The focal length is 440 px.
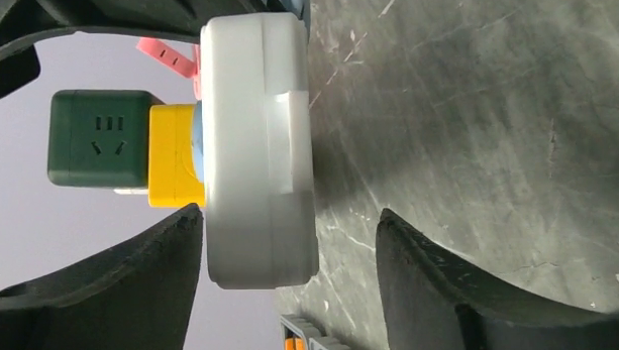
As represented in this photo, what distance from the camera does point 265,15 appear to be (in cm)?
12.3

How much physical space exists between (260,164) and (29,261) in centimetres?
60.8

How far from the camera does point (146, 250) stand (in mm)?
100

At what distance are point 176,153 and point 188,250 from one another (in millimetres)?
117

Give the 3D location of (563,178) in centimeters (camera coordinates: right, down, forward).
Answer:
(8.8, 0.1, 15.0)

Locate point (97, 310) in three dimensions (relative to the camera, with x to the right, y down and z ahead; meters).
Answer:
(-0.036, 0.023, 0.075)

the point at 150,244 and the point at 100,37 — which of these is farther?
the point at 100,37

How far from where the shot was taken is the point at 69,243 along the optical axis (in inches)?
23.98

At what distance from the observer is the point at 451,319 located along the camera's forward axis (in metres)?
0.074

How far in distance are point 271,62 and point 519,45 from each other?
98 mm

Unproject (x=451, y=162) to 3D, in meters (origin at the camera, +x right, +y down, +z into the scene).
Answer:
(0.068, -0.006, 0.208)

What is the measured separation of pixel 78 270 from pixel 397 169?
0.650 ft

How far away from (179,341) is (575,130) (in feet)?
0.461

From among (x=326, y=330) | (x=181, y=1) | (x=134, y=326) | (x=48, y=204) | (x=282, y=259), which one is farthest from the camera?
(x=48, y=204)

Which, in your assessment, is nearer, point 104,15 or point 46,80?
point 104,15

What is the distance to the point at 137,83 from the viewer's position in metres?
0.687

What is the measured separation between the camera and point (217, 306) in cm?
65.6

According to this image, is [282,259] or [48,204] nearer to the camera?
[282,259]

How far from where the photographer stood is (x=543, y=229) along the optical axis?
0.161m

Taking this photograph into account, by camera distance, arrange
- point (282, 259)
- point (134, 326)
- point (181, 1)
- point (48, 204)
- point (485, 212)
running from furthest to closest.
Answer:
point (48, 204)
point (485, 212)
point (181, 1)
point (282, 259)
point (134, 326)

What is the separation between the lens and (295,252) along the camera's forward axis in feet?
0.393

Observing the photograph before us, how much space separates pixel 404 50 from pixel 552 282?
0.440 ft

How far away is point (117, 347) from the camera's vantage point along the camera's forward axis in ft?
0.273
